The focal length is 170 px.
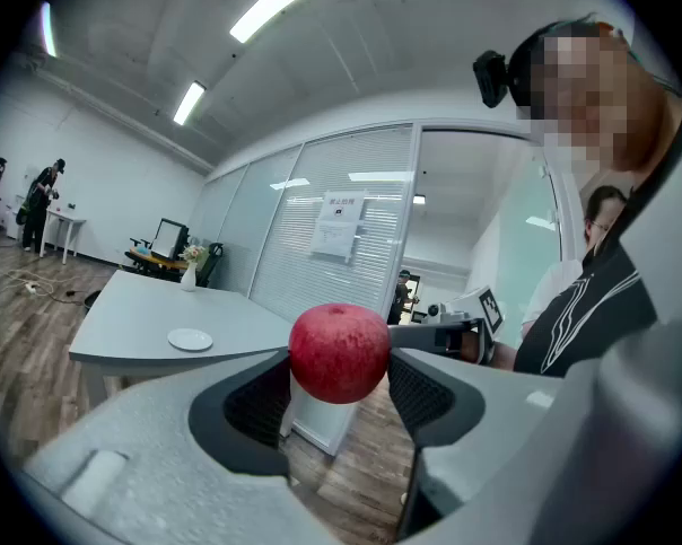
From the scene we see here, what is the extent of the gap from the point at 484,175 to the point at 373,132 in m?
2.418

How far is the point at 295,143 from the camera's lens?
159.0 cm

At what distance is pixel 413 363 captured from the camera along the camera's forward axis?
7.1 centimetres

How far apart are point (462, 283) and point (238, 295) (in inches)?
152.97

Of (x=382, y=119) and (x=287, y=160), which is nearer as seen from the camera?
(x=382, y=119)

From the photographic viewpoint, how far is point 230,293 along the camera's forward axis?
52.93 inches

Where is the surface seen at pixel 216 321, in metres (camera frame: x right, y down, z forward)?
(-0.616, 0.243, 0.724)

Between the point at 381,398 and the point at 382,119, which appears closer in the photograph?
the point at 382,119

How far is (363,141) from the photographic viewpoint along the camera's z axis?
119.1 centimetres

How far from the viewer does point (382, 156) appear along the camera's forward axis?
1079 mm

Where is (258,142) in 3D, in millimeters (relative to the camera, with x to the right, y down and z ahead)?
(-1348, -2078, 2178)

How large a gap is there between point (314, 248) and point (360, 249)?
34.2 centimetres

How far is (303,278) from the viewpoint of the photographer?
3.846 feet

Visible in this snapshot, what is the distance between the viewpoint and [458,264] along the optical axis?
10.562 ft

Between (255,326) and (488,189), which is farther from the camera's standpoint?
(488,189)

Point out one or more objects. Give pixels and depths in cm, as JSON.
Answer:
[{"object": "apple", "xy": [338, 352], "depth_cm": 8.0}]

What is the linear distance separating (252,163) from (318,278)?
86.61 inches

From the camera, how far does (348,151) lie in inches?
48.70
